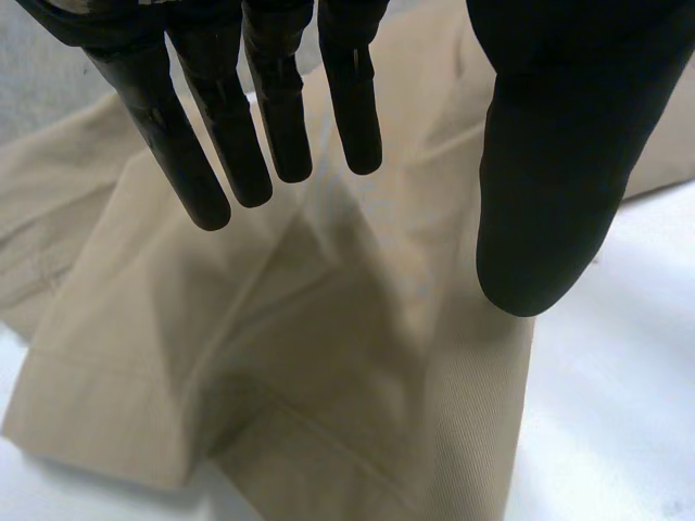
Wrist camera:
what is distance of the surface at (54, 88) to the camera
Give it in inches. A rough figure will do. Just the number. 25
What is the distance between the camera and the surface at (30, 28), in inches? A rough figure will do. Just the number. 23
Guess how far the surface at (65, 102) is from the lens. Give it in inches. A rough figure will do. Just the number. 25
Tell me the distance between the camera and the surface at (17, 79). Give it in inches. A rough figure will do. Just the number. 24
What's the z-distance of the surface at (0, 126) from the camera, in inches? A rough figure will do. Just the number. 24
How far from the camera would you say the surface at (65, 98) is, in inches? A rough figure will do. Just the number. 25
